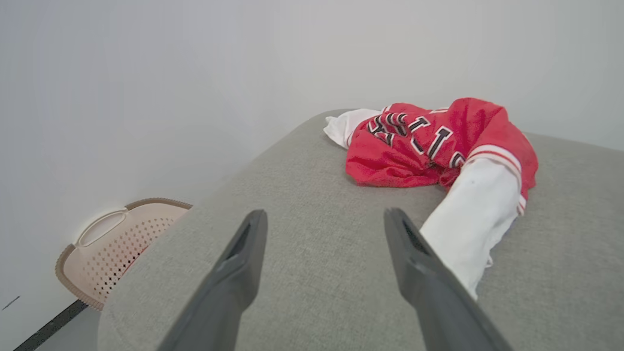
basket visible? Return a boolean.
True

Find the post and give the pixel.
This image doesn't seem to have a post in it.

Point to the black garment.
The camera can't see the black garment from here.

